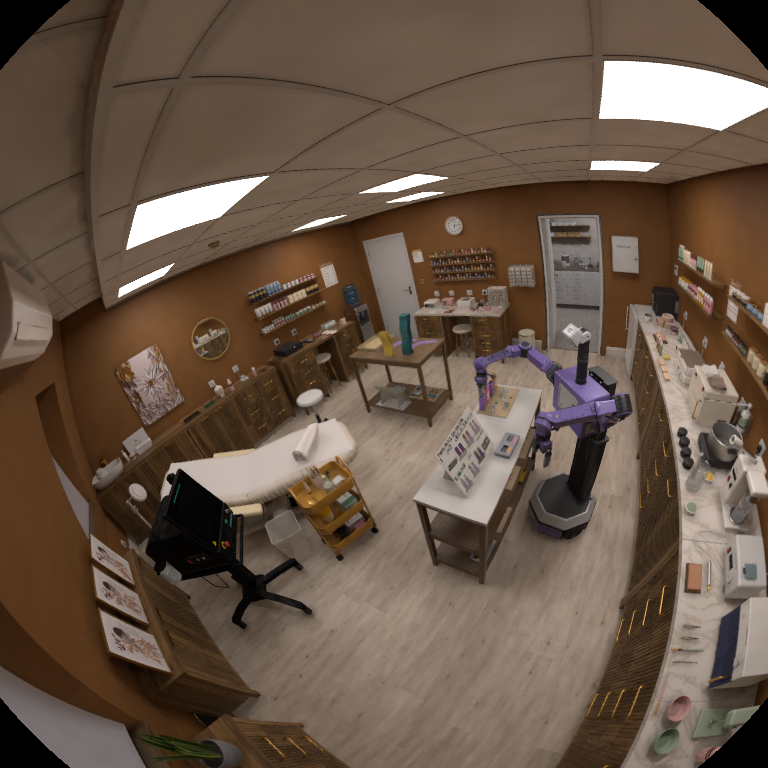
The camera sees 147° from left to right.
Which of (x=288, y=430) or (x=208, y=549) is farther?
(x=288, y=430)

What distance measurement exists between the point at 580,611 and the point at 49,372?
4302 mm

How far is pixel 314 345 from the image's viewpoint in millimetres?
4116

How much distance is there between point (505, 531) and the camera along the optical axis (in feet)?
5.983

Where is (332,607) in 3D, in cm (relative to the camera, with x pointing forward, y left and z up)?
(171.4, 37.1, -161.1)

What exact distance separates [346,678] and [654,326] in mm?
4187

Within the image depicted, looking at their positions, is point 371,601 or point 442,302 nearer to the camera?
point 371,601

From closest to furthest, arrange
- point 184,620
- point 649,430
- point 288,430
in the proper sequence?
1. point 184,620
2. point 649,430
3. point 288,430

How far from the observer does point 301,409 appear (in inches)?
172.79

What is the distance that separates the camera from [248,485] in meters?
2.204

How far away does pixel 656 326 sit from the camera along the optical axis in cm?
227.2

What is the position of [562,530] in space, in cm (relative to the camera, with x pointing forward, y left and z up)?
(163.2, -123.0, -100.9)

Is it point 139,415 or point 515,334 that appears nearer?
point 139,415

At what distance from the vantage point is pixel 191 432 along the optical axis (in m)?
2.994

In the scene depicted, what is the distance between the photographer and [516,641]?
1.208m

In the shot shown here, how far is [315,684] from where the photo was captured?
1180 mm

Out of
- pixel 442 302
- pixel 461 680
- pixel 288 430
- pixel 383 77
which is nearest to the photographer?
pixel 383 77

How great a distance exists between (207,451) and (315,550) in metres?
1.955

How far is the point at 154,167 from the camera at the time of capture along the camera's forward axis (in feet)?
1.527

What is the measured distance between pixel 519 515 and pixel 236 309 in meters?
4.023

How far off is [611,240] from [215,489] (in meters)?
5.088

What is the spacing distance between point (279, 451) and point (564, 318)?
17.920ft

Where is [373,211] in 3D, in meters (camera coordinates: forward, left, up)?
(4.158, 0.165, 2.709)
